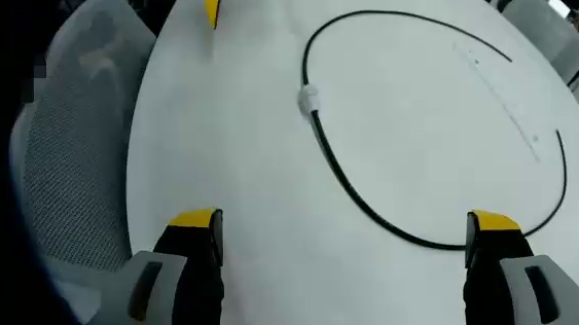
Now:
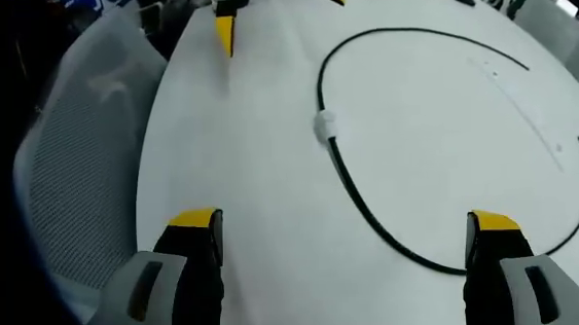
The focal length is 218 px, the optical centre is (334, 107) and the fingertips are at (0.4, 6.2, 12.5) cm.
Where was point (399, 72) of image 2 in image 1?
[384, 53]
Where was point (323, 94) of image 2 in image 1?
[308, 69]
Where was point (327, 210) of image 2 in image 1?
[310, 182]
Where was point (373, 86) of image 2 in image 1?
[358, 65]
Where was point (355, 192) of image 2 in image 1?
[336, 166]
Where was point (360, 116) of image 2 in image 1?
[343, 92]
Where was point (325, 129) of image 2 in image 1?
[308, 103]
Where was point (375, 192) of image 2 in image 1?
[356, 167]
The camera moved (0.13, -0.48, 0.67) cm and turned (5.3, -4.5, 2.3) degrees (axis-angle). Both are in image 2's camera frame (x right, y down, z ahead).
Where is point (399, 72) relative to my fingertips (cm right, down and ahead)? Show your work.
Same point in image 1: (384, 53)
Lens distortion: small
With the camera's turn undone = (384, 53) rotated by (-5.3, 4.5, -2.3) degrees = (399, 71)
Parallax in y = 71 - 72 = -1 px, too small to triangulate
Depth by eye: about 31.9 cm
Right of the camera: about 9.9 cm
Down from the camera: about -5.4 cm
Offset = (right, down, depth) - fingertips = (9.9, -5.4, 31.9) - (0.4, 6.2, 12.5) = (9.5, -11.6, 19.4) cm
Would the fingertips close on that exact spot? no
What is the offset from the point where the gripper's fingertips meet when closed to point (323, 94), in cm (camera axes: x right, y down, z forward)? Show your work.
Same point in image 1: (308, 69)
Lens distortion: small
With the camera's turn undone = (308, 69) rotated by (-5.3, 4.5, -2.3) degrees = (324, 90)
Parallax in y = 90 - 94 = -4 px, too small to triangulate
Depth by eye: about 27.6 cm
Right of the camera = (x - centre x) * depth / focal length = (323 - 334) * 27.6 / 218 = -1.4 cm
Down from the camera = (y - centre y) * depth / focal length = (94 - 107) * 27.6 / 218 = -1.6 cm
Offset = (right, down, depth) - fingertips = (-1.4, -1.6, 27.6) - (0.4, 6.2, 12.5) = (-1.8, -7.8, 15.1) cm
Would the fingertips close on that exact spot? no
